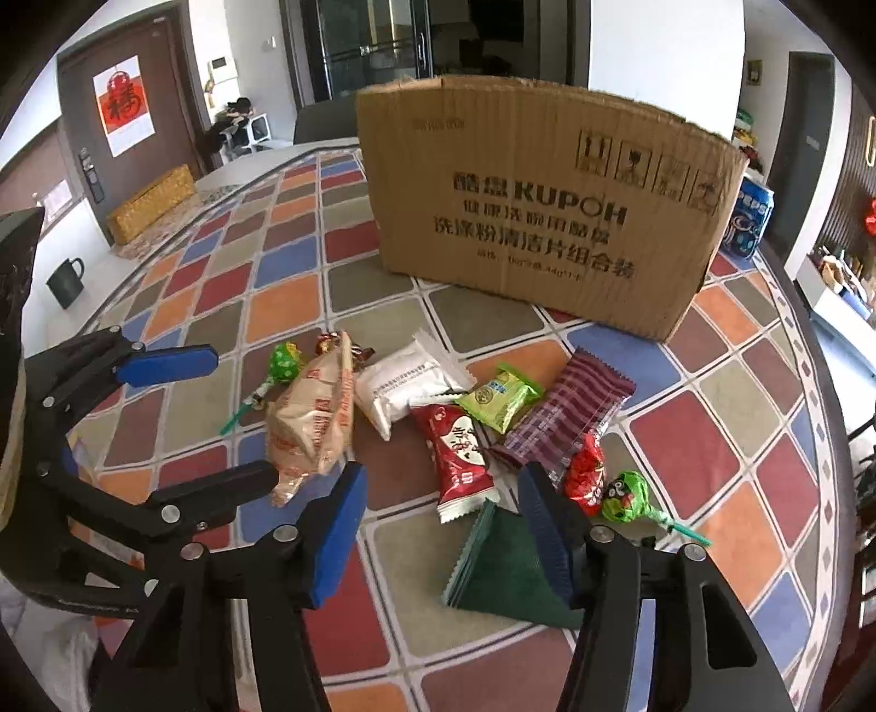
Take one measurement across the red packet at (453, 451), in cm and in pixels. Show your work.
Real span ~ 5.3 cm
Endpoints: (442, 405), (469, 512)
Apparent span = sqrt((469 - 442)**2 + (512 - 405)**2) = 110 px
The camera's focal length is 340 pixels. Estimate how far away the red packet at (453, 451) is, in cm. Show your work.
Depth = focal length * real span / apparent span = 340 * 5.3 / 110 = 16.4 cm
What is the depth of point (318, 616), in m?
0.120
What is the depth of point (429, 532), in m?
0.147
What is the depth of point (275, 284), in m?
0.277
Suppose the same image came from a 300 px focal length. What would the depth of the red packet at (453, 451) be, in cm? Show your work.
Depth = focal length * real span / apparent span = 300 * 5.3 / 110 = 14.5 cm
